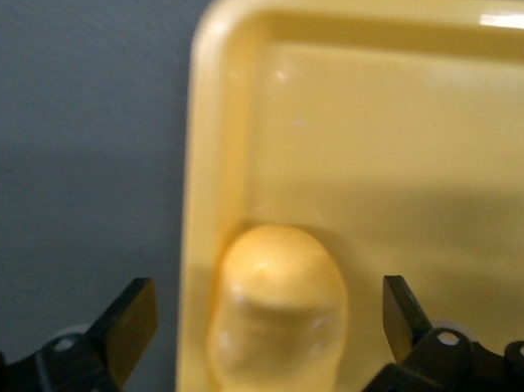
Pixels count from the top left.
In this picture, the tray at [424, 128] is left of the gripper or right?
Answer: right
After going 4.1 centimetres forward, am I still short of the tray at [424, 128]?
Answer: yes
